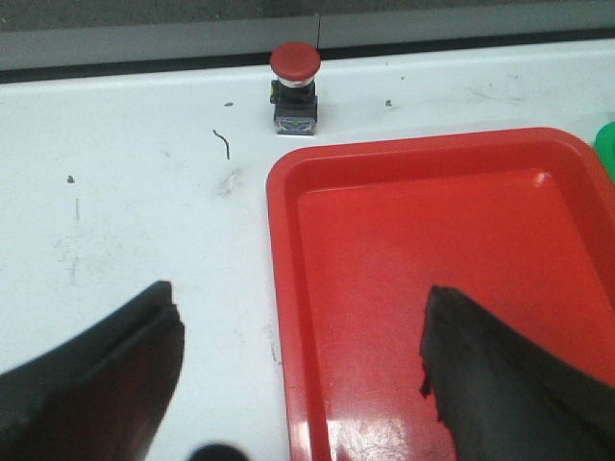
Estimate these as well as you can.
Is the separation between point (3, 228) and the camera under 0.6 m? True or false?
True.
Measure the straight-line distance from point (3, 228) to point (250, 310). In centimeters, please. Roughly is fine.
Roughly 20 cm in a straight line.
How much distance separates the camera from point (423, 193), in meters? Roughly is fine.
Estimated at 0.39 m.
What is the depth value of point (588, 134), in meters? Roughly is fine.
Its depth is about 0.42 m.
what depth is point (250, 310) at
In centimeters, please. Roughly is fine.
Estimated at 34 cm.
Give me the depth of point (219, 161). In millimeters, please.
398 mm from the camera.
